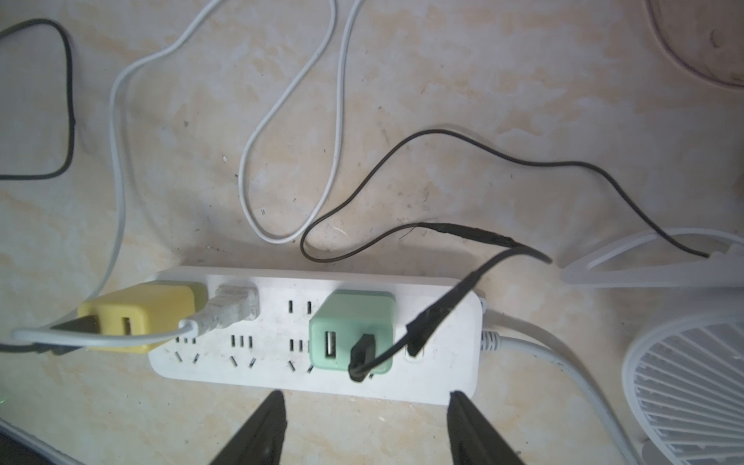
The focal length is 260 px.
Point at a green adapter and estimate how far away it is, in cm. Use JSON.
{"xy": [355, 314], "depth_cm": 12.8}
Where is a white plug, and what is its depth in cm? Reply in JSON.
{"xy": [231, 307], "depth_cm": 15.5}
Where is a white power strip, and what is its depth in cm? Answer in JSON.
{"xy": [254, 352], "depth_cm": 17.5}
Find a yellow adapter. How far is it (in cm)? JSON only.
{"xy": [145, 309], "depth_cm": 13.4}
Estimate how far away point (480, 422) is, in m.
0.08
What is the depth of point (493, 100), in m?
0.16
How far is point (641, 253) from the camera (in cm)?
16.5
